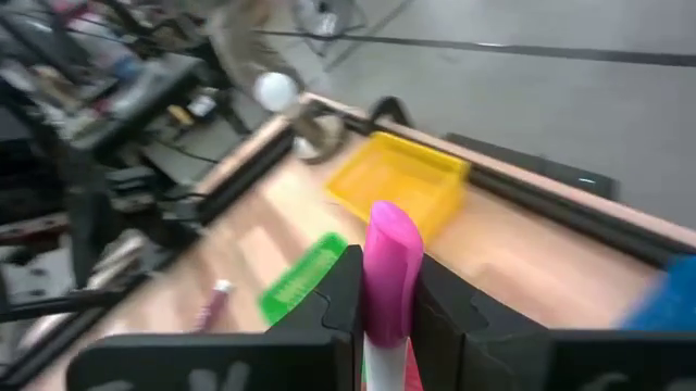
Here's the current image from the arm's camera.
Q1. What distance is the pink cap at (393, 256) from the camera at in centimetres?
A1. 8.0 cm

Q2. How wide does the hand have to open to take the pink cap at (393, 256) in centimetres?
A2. 1.2 cm

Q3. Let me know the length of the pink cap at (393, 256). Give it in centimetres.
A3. 3.4 cm

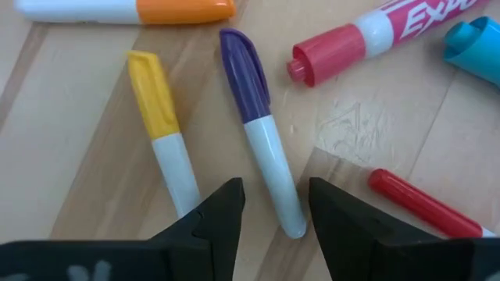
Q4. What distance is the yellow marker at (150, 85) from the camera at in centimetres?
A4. 9.2 cm

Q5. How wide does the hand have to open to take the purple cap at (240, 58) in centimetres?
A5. 1.3 cm

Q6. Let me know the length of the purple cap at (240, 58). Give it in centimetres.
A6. 3.5 cm

